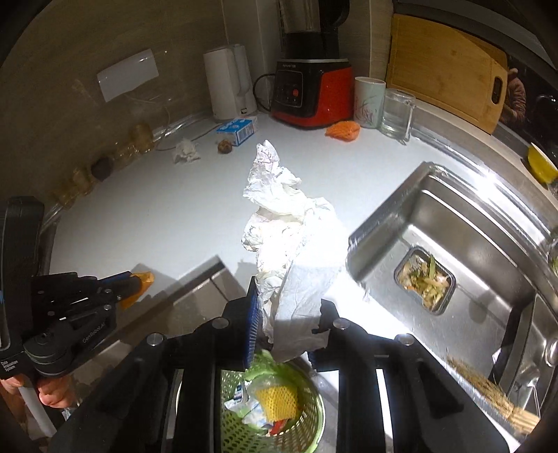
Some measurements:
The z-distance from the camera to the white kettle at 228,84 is 0.504 m.
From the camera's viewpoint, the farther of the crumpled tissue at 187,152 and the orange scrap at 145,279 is the crumpled tissue.
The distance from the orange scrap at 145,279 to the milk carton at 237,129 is 0.399 m.
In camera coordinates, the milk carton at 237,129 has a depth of 0.464 m.
